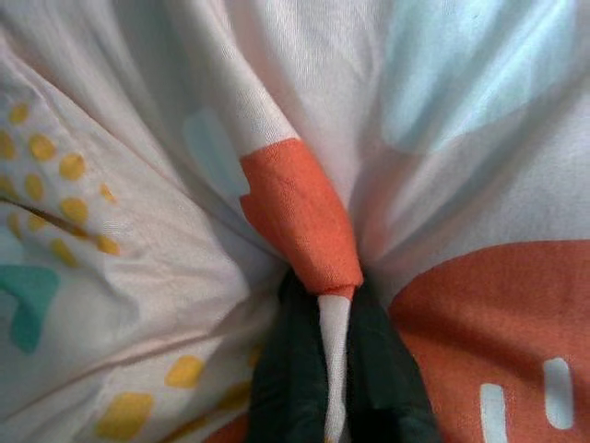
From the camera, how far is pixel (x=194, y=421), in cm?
The depth of pixel (x=194, y=421) is 7.7 centimeters.
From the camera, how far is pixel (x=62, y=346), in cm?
The depth of pixel (x=62, y=346) is 7.4 centimeters.
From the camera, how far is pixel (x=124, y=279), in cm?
The depth of pixel (x=124, y=279) is 8.0 centimeters.
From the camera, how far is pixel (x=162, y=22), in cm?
The depth of pixel (x=162, y=22) is 7.8 centimeters.
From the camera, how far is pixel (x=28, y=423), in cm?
The depth of pixel (x=28, y=423) is 7.2 centimeters.
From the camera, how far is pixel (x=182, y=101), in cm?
The depth of pixel (x=182, y=101) is 8.3 centimeters.
